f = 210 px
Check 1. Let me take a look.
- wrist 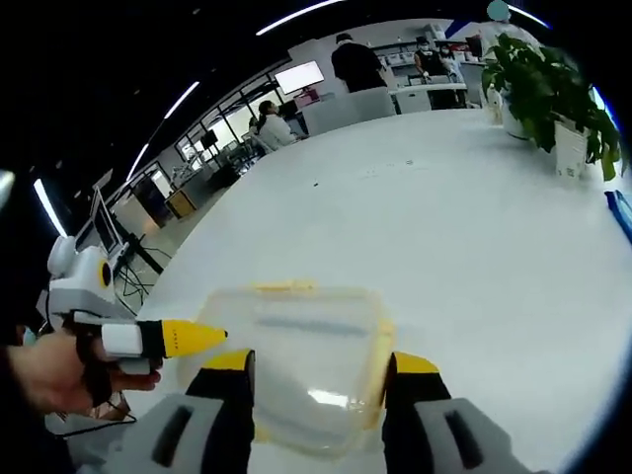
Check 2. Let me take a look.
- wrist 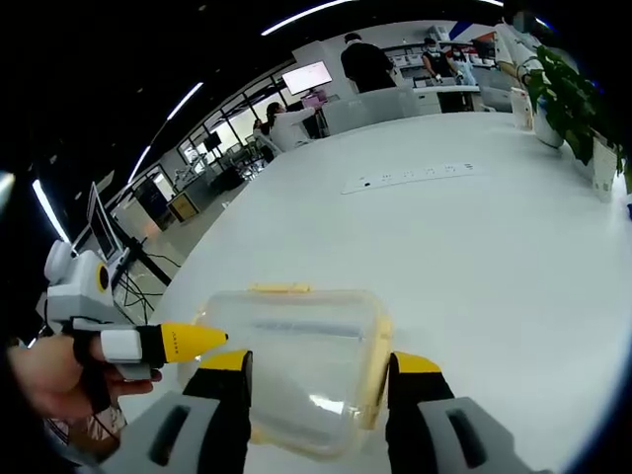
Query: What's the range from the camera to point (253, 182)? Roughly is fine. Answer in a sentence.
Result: Its depth is about 31 in.
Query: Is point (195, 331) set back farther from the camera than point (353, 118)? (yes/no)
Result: no
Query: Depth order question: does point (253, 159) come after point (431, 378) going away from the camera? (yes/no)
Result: yes
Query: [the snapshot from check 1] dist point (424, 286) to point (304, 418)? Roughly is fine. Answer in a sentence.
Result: I get 6 in.
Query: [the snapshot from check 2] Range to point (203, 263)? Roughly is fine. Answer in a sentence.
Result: The depth is 17 in.
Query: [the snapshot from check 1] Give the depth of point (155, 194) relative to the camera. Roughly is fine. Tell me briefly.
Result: Depth: 155 in.
